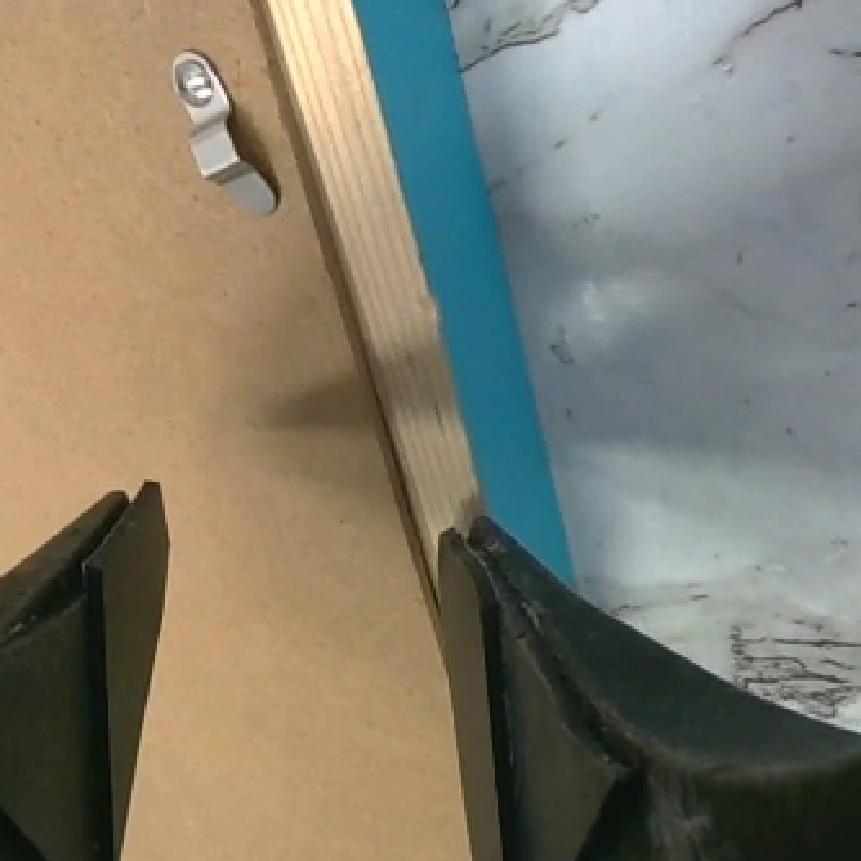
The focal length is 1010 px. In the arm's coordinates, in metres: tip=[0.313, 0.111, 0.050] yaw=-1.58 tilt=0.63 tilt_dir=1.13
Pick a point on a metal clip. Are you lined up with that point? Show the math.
Metal clip: pixel (202, 91)
Where the gripper would land if lowered straight down: (373, 463)
Gap right in the image ≈ -0.028 m
Gap up in the image ≈ 0.057 m
Image right, in the arm's axes = (cos(yaw), sin(yaw)) = (cos(-1.58), sin(-1.58)) = (-0.009, -1.000)
Image up, in the arm's axes = (-sin(yaw), cos(yaw)) = (1.000, -0.009)
Move = gap right × image right + gap up × image up = -0.028 × (-0.009, -1.000) + 0.057 × (1.000, -0.009) = (0.057, 0.027) m
Target = tip + move = (0.313, 0.111) + (0.057, 0.027) = (0.370, 0.138) m
Distance to move = √(0.057² + 0.027²) = 0.063 m
Lined up (within 0.02 m)? 0.063 ≥ 0.02, so no
